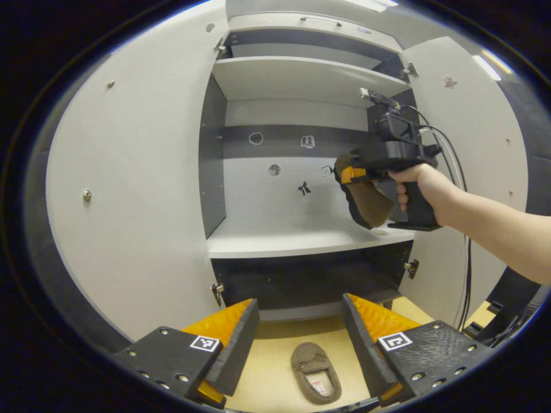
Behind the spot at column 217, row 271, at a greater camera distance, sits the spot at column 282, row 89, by 2.7 in.
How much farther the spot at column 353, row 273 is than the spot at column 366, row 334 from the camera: 17.0 in.
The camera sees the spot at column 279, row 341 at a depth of 14.8 in.
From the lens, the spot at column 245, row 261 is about 22.9 in away.
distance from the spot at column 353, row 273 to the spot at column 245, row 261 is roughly 13.9 in
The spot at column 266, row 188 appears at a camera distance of 21.1 in.
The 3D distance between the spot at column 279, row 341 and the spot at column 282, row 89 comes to 31.4 in.
